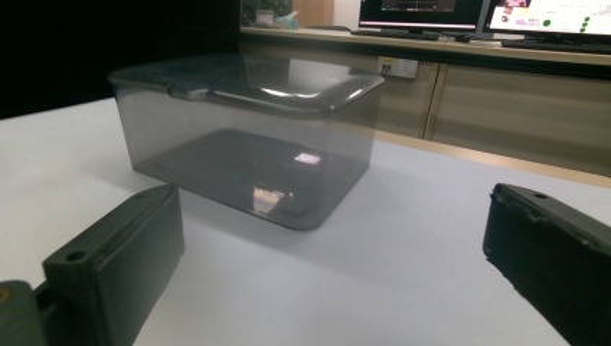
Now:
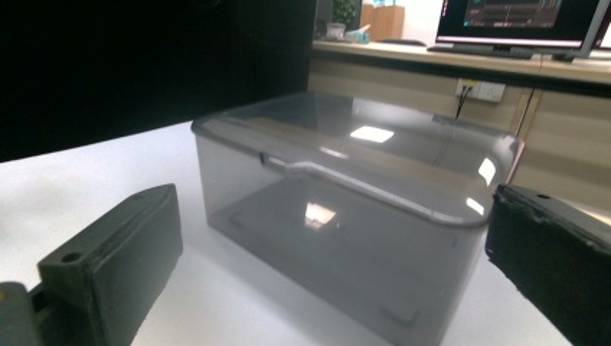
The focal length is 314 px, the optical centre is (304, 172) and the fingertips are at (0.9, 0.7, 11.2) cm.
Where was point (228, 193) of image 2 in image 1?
[151, 142]
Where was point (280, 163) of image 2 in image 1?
[184, 93]
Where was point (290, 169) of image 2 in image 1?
[193, 96]
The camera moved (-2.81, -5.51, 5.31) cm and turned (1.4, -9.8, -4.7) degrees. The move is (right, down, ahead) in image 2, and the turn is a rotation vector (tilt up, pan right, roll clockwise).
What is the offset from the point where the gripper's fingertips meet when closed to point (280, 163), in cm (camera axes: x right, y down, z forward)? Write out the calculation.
Same point in image 1: (184, 93)
Lens distortion: small
Corrected for the turn = (184, 93) rotated by (-1.4, 9.8, 4.7) degrees = (249, 98)
Disparity in y = 98 − 163 = -65 px
Pixels from centre = 98 − 172 = -74 px
Depth = (focal length × move down − pixels from centre × move ahead) / disparity = (314 × (-5.51) − (-74) × 5.31) / (-65) = (-1730.14 − (-392.94)) / (-65) = -1337.2 / (-65) = 20.6 cm
Right of the camera = (x − centre x) × depth / focal length = (280 − 304) × 20.6 / 314 = -1.6 cm
Down from the camera = (y − centre y) × depth / focal length = (163 − 172) × 20.6 / 314 = -0.6 cm
From the fingertips = (right, down, depth) − fingertips = (-1.6, -0.6, 20.6) − (0.9, 0.7, 11.2) = (-2.5, -1.3, 9.4) cm
Is that point where the fingertips would close? no
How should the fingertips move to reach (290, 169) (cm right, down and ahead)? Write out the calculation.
Same point in image 1: (193, 96)
Lens distortion: small
Corrected for the turn = (193, 96) rotated by (-1.4, 9.8, 4.7) degrees = (257, 101)
Disparity in y = 101 − 169 = -68 px
Pixels from centre = 101 − 172 = -71 px
Depth = (focal length × move down − pixels from centre × move ahead) / disparity = (314 × (-5.51) − (-71) × 5.31) / (-68) = (-1730.14 − (-377.01)) / (-68) = -1353.13 / (-68) = 19.9 cm
Right of the camera = (x − centre x) × depth / focal length = (290 − 304) × 19.9 / 314 = -0.9 cm
Down from the camera = (y − centre y) × depth / focal length = (169 − 172) × 19.9 / 314 = -0.2 cm
From the fingertips = (right, down, depth) − fingertips = (-0.9, -0.2, 19.9) − (0.9, 0.7, 11.2) = (-1.8, -0.9, 8.7) cm
Is that point where the fingertips would close? no
